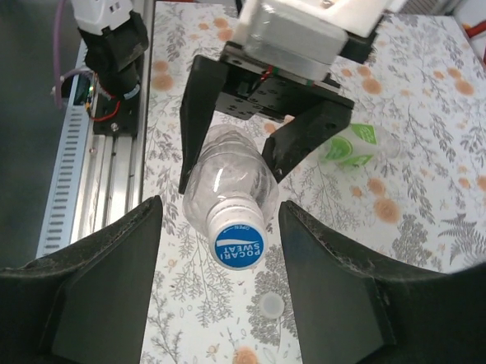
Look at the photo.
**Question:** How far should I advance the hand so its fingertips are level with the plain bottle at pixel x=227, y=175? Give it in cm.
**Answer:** 4.1 centimeters.

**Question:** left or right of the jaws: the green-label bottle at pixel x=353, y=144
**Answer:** Right.

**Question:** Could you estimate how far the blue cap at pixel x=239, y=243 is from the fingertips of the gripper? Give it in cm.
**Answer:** 2.3 centimeters.

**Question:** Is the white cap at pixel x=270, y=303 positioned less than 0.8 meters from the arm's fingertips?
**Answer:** Yes.

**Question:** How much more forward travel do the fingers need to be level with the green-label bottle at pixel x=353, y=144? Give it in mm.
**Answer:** 263 millimeters.

